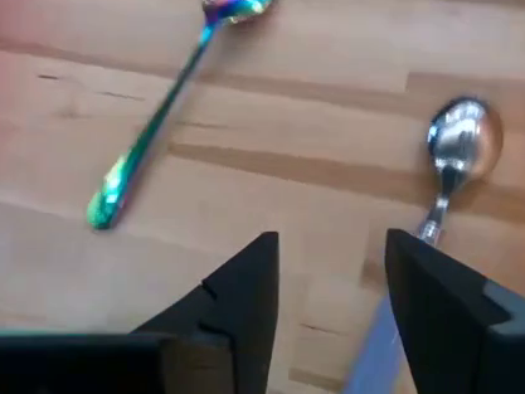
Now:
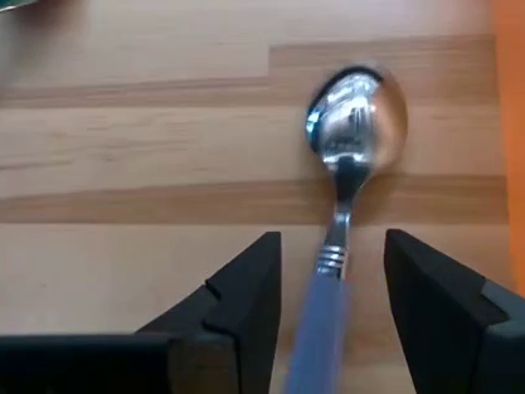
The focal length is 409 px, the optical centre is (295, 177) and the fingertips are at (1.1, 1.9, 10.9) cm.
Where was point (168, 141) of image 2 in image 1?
[326, 128]
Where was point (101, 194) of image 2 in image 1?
[275, 156]
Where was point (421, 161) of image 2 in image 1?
[507, 175]
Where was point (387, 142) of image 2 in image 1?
[484, 157]
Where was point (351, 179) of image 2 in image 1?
[453, 179]
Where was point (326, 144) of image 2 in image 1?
[440, 150]
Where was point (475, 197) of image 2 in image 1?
out of view
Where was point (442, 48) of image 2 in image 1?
out of view
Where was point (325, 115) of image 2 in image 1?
[442, 129]
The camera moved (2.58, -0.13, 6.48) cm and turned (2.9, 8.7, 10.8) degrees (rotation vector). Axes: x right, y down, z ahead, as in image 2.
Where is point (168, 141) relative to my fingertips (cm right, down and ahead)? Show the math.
Match in image 1: (326, 128)
Lens distortion: small
Without the rotation = (326, 128) rotated by (-2.9, -8.7, -10.8) degrees = (256, 150)
Shift in x = 256 - 168 = 88 px
Pixels from centre = 256 - 295 = -39 px
Depth = (focal length * move right - pixels from centre * move ahead) / shift = (409 * 2.58 - (-39) * 6.48) / 88 = (1055.22 - (-252.72)) / 88 = 1307.94 / 88 = 14.9 cm
Right of the camera = (x - centre x) * depth / focal length = (168 - 295) * 14.9 / 409 = -4.6 cm
Down from the camera = (y - centre y) * depth / focal length = (141 - 177) * 14.9 / 409 = -1.3 cm
From the fingertips = (right, down, depth) - fingertips = (-4.6, -1.3, 14.9) - (1.1, 1.9, 10.9) = (-5.7, -3.2, 4.0) cm
Between the fingers? no
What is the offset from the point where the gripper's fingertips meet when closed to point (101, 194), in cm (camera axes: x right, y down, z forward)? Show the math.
Match in image 1: (275, 156)
Lens distortion: small
Without the rotation = (275, 156) rotated by (-2.9, -8.7, -10.8) degrees = (210, 187)
Shift in x = 210 - 101 = 109 px
Pixels from centre = 210 - 295 = -85 px
Depth = (focal length * move right - pixels from centre * move ahead) / shift = (409 * 2.58 - (-85) * 6.48) / 109 = (1055.22 - (-550.8)) / 109 = 1606.02 / 109 = 14.7 cm
Right of the camera = (x - centre x) * depth / focal length = (101 - 295) * 14.7 / 409 = -7.0 cm
Down from the camera = (y - centre y) * depth / focal length = (194 - 177) * 14.7 / 409 = 0.6 cm
From the fingertips = (right, down, depth) - fingertips = (-7.0, 0.6, 14.7) - (1.1, 1.9, 10.9) = (-8.1, -1.3, 3.8) cm
Between the fingers? no
